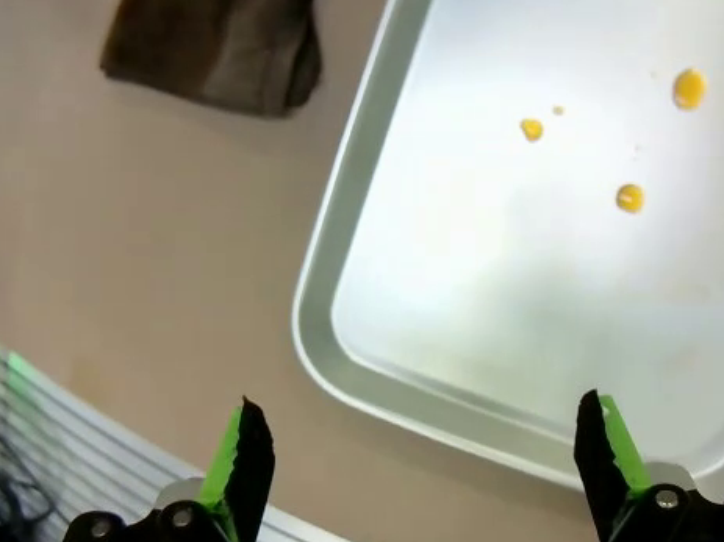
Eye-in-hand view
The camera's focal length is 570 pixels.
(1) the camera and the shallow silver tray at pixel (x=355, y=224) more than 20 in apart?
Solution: No
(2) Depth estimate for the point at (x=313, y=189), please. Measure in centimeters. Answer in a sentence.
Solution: In camera coordinates, the point at (x=313, y=189) has a depth of 33.6 cm.
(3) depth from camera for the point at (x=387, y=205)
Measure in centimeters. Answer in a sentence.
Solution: Along the camera's viewing axis, the point at (x=387, y=205) is 32.0 cm out.
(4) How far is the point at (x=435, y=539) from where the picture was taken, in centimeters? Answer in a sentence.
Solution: The camera sees the point at (x=435, y=539) at a depth of 34.3 cm.
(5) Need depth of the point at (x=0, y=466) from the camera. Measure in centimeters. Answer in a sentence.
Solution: The camera is separated from the point at (x=0, y=466) by 64.7 cm.
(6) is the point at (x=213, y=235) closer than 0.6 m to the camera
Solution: Yes
